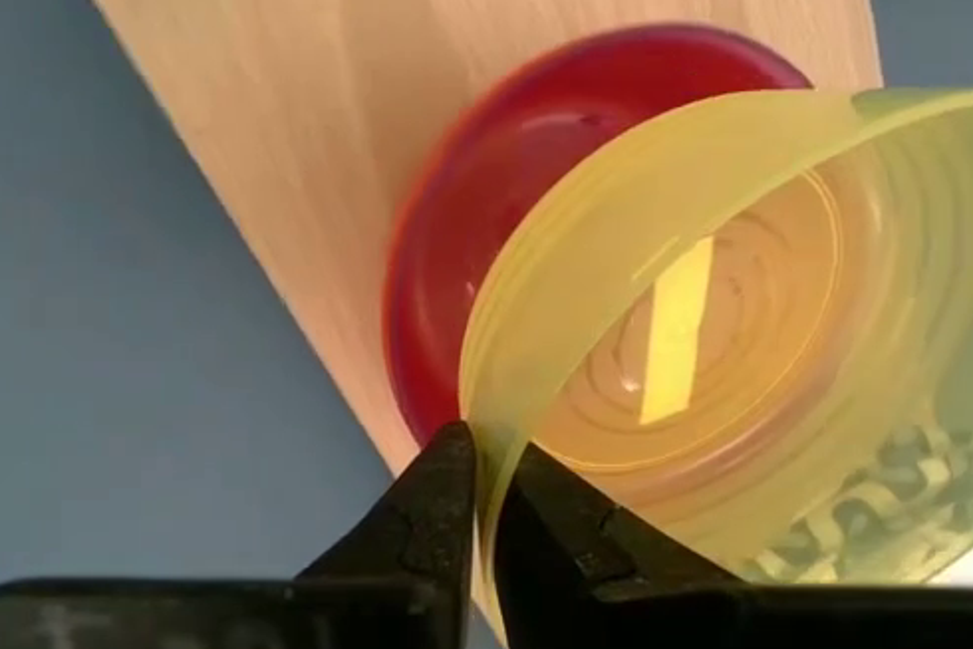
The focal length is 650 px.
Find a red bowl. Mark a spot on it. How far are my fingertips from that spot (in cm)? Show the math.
Where the fingertips would meet: at (479, 449), depth ≈ 10.9 cm
Red bowl: at (620, 76), depth ≈ 15.5 cm
Ahead = object depth - fingertip depth = 15.5 - 10.9 = 4.6 cm
Right of the fingertips ≈ 3.9 cm
Down from the fingertips ≈ -8.2 cm
Distance = sqrt(ahead^2 + right^2 + down^2) = sqrt(4.6^2 + 3.9^2 + (-8.2)^2) = 10.2 cm
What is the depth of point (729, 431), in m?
0.149
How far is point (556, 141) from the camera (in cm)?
16.0
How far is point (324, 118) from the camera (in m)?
0.163
